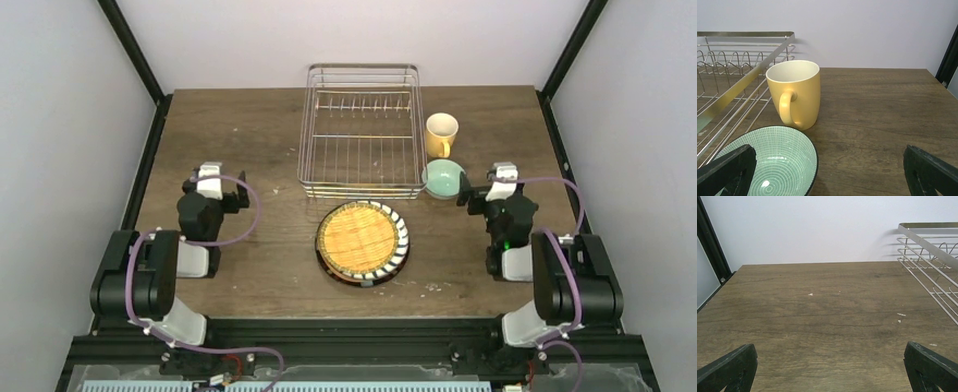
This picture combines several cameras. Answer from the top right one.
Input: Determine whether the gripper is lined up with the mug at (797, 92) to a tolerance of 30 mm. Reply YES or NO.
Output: NO
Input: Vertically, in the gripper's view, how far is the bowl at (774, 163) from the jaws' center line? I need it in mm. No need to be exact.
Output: down 89 mm
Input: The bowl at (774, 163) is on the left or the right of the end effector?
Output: left
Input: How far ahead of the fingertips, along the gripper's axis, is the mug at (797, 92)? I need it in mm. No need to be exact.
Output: 128 mm
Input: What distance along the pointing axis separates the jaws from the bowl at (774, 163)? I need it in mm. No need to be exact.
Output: 74 mm
